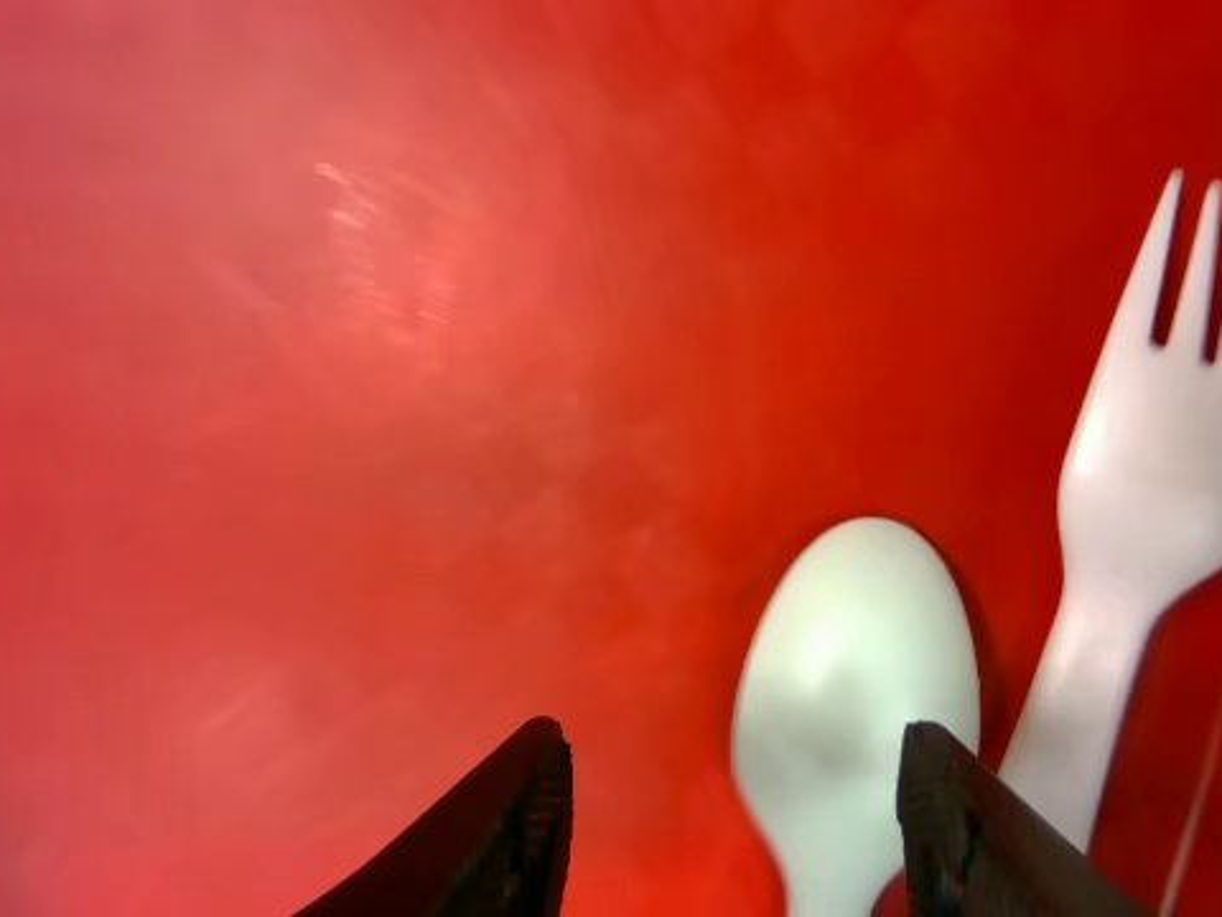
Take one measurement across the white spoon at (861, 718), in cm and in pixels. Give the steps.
Physical span ~ 3.4 cm
Edges: (734, 718), (978, 718)
Span in the image = 978 - 734 = 244 px
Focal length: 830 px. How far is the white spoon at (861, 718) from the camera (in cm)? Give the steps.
Depth = focal length * physical span / span in the image = 830 * 3.4 / 244 = 11.6 cm
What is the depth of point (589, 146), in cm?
12.0
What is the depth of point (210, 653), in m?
0.136
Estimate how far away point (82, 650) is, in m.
0.139
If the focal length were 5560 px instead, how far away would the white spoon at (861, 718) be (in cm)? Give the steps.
Depth = focal length * physical span / span in the image = 5560 * 3.4 / 244 = 77.5 cm
